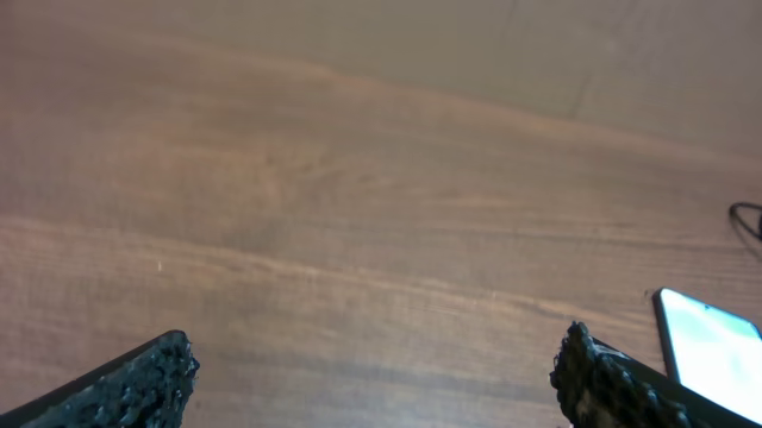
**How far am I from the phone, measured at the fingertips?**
Roughly 311 mm.

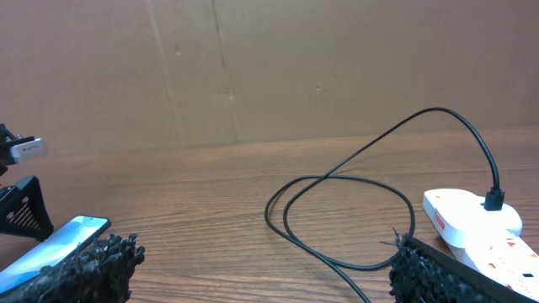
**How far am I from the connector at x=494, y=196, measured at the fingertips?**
Roughly 305 mm.

